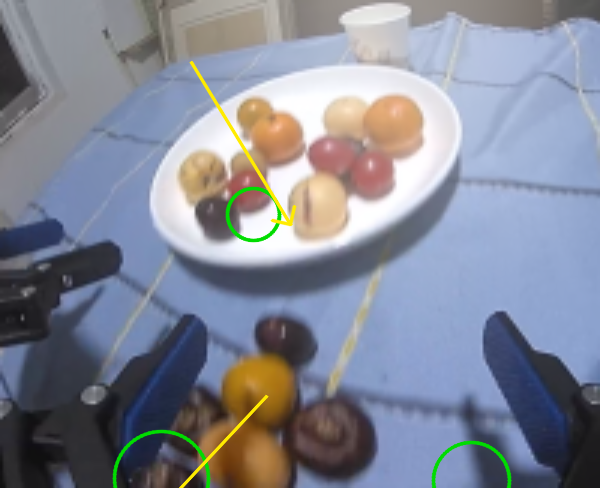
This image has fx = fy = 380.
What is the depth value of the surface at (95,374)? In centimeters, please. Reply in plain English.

Depth: 23.6 centimetres.

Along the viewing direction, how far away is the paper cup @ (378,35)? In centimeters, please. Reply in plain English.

The camera is 31.9 centimetres from the paper cup @ (378,35).

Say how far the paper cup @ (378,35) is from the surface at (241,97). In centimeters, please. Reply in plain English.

The distance is about 15.8 centimetres.

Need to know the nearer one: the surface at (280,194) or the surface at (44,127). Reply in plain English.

It's the surface at (280,194).

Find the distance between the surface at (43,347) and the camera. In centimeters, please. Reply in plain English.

Depth: 26.7 centimetres.

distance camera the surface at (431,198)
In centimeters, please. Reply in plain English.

25.3 centimetres from the camera.

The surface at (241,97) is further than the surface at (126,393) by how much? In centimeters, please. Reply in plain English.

29.9 centimetres, approximately.

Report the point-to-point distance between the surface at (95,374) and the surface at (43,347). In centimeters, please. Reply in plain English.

I get 8.2 centimetres.

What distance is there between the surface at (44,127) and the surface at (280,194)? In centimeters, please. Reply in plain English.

133.0 centimetres or so.

